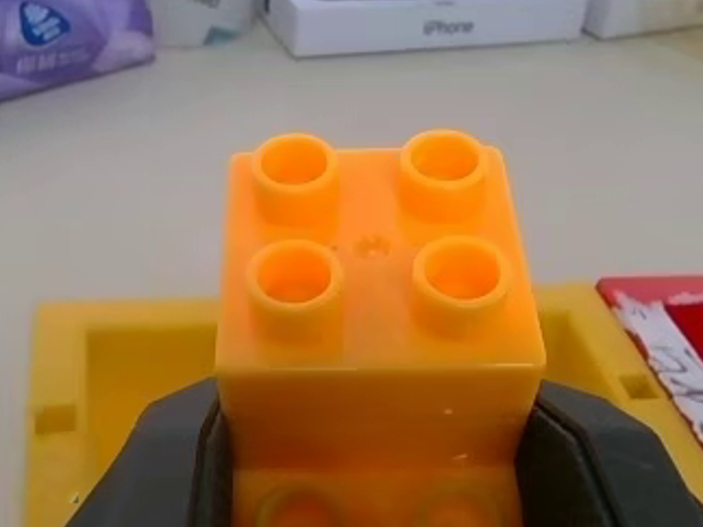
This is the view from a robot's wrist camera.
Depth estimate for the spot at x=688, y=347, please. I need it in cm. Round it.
18 cm.
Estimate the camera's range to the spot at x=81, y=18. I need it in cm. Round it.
40 cm.
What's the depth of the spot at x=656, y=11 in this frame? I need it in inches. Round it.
The camera is 21 in from the spot at x=656, y=11.
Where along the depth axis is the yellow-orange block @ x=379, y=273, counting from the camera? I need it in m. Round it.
The yellow-orange block @ x=379, y=273 sits about 0.09 m away.
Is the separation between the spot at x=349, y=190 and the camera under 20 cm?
Yep
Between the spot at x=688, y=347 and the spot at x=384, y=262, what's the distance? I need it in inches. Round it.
Looks like 4 in.
